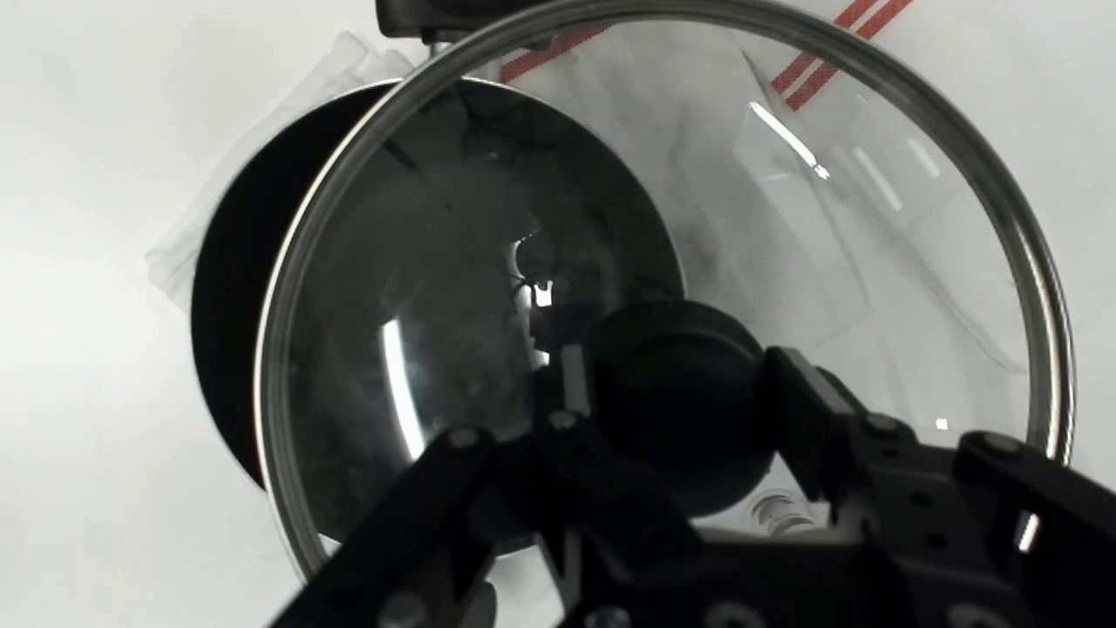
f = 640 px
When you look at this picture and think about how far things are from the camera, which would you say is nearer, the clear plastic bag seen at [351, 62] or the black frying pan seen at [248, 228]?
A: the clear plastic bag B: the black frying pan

B: the black frying pan

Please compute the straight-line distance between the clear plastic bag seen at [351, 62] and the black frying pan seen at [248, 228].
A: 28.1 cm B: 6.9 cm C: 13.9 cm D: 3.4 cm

C: 13.9 cm

